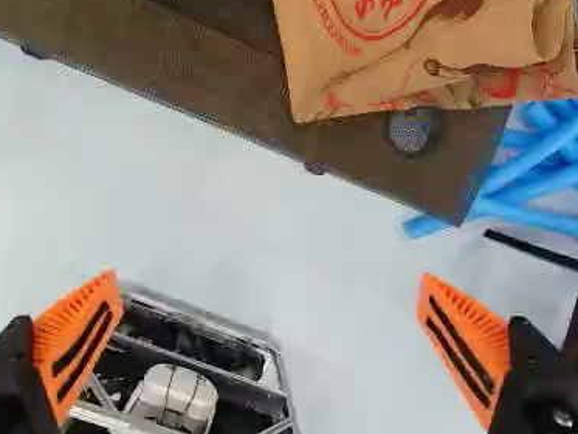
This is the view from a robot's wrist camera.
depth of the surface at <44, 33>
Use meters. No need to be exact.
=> 0.45
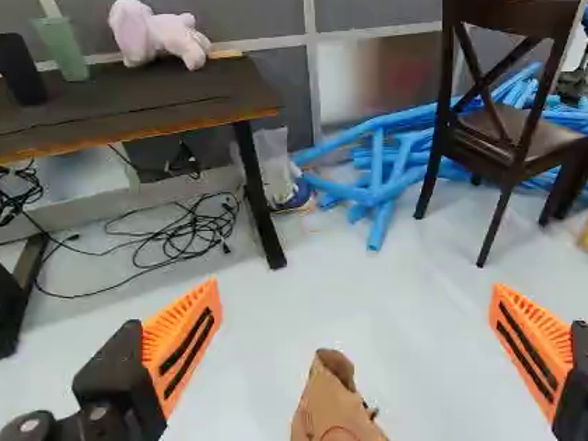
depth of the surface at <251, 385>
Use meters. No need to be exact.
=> 1.01
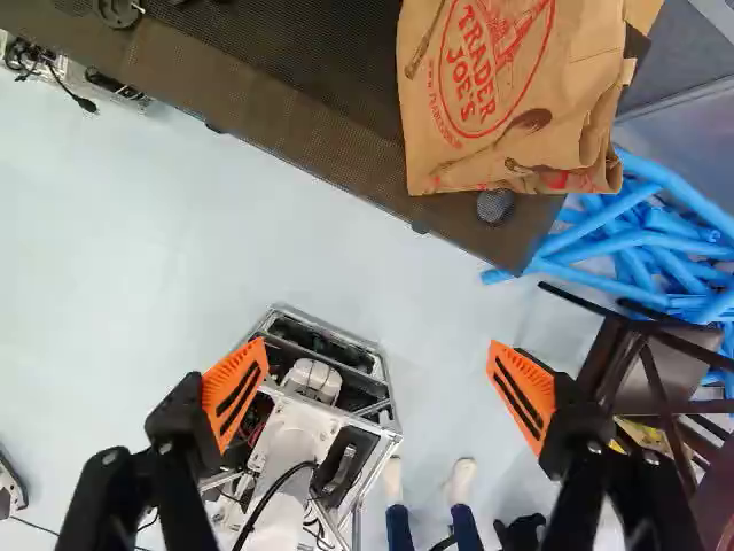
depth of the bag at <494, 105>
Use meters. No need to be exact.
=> 0.34
